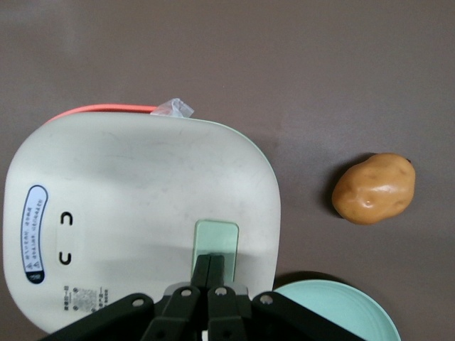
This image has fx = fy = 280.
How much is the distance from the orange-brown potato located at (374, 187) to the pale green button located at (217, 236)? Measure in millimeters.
Looks like 195 millimeters.
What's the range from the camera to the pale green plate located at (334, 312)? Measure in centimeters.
Close to 33.4 centimeters.
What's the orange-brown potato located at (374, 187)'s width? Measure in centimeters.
6.4 centimeters
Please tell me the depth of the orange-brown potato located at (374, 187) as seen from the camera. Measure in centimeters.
27.7 centimeters or so.
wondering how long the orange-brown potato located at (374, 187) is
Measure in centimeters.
About 9.0 centimeters, I think.
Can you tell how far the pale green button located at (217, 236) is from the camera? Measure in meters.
Approximately 0.160 meters.
